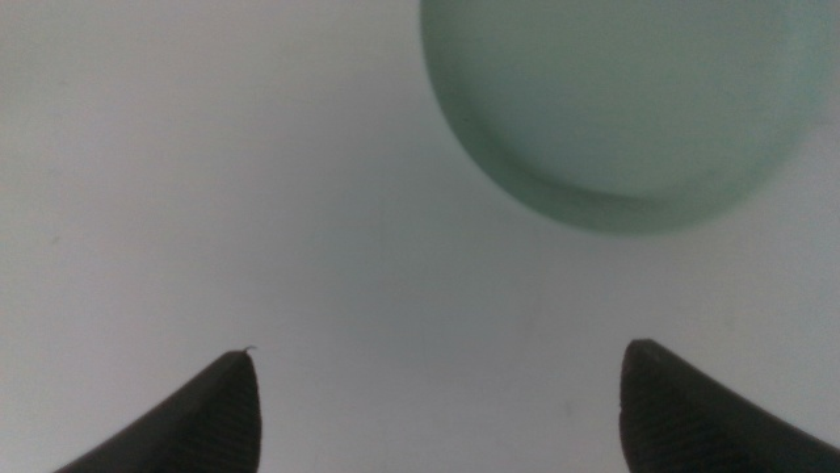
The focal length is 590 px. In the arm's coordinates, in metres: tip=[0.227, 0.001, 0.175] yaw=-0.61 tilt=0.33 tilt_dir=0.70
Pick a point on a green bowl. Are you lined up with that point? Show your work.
Green bowl: pixel (630, 107)
Where the gripper would land: (403, 281)
Error right in the picture ≈ 0.108 m
Error up in the picture ≈ 0.076 m
Picture right, in the arm's axes = (cos(yaw), sin(yaw)) = (cos(-0.61), sin(-0.61)) = (0.820, -0.573)
Picture up, in the arm's axes = (-sin(yaw), cos(yaw)) = (0.573, 0.820)
Move = error right × picture right + error up × picture up = 0.108 × (0.820, -0.573) + 0.076 × (0.573, 0.820) = (0.132, 0.000) m
New position = tip + move = (0.227, 0.001) + (0.132, 0.000) = (0.359, 0.001) m
Distance to move = √(0.132² + 0.000²) = 0.132 m
Lined up (within 0.02 m)? 0.132 ≥ 0.02, so no
